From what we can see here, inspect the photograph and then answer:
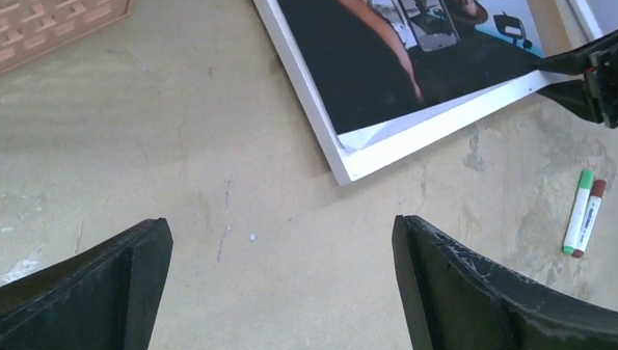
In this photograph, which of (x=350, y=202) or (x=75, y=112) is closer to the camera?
(x=75, y=112)

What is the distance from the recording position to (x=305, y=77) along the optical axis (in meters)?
0.388

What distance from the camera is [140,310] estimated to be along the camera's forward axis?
122 mm

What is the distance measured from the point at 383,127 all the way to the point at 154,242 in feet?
1.065

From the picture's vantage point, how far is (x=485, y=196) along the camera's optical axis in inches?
19.30

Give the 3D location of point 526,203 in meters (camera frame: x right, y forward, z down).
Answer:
(0.253, 0.522, 0.032)

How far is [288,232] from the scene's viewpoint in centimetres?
37.1

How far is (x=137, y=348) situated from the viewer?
121mm

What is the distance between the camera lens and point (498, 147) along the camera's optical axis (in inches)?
20.17

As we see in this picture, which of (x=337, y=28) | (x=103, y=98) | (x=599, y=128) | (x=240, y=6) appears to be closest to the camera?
(x=103, y=98)

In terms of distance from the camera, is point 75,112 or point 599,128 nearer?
point 75,112

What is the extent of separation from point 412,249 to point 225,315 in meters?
0.237

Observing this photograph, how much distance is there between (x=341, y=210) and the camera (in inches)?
15.69

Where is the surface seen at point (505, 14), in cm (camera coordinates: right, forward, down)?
(24.8, 55.1, -20.3)

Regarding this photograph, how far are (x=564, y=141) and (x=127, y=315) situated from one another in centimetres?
60.3

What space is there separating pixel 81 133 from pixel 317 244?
0.662 ft

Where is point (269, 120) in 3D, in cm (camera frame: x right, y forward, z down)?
(-3.4, 37.7, -4.6)

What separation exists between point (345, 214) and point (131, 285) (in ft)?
0.967

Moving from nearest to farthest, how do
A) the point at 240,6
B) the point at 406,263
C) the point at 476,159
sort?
the point at 406,263, the point at 240,6, the point at 476,159

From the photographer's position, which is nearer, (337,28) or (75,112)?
(75,112)

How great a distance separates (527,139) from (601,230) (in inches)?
6.76

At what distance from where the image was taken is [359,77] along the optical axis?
0.424m

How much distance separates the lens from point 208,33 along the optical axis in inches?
14.20
